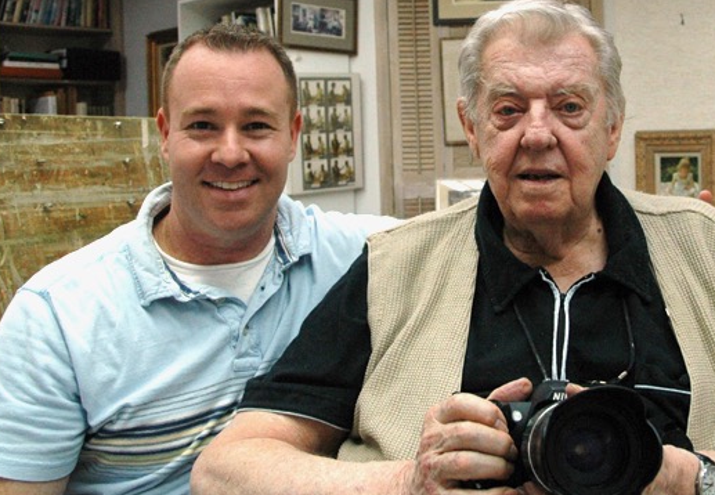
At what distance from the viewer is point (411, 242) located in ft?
5.17

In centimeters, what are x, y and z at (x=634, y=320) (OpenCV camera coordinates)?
(46, 12, 142)

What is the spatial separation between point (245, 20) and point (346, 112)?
0.79 m

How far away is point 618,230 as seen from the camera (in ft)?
4.92

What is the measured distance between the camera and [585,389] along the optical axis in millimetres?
1055

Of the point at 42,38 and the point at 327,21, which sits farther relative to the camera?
the point at 42,38

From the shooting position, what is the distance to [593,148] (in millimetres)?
1477

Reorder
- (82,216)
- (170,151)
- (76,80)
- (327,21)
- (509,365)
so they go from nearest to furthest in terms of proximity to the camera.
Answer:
1. (509,365)
2. (170,151)
3. (82,216)
4. (327,21)
5. (76,80)

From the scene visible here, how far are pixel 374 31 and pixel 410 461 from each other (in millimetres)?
3430

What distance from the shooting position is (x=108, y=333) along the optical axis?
60.0 inches

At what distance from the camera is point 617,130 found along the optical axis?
5.10ft

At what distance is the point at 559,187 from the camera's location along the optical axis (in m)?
1.46

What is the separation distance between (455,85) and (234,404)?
3.01 meters

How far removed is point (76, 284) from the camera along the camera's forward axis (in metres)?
1.55

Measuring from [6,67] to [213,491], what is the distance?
15.9 feet

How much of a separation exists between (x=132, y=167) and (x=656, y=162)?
97.3 inches

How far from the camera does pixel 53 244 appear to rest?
236 cm

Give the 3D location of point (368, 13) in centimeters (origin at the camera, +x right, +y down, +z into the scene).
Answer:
(6, -118, 444)

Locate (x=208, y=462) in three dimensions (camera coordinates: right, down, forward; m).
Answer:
(-0.24, 0.34, 1.39)

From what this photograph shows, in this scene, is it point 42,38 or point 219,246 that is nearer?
point 219,246

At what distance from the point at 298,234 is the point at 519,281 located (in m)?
0.48

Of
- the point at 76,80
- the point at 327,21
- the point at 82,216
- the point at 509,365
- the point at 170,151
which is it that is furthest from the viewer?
the point at 76,80

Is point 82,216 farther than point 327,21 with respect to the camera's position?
No
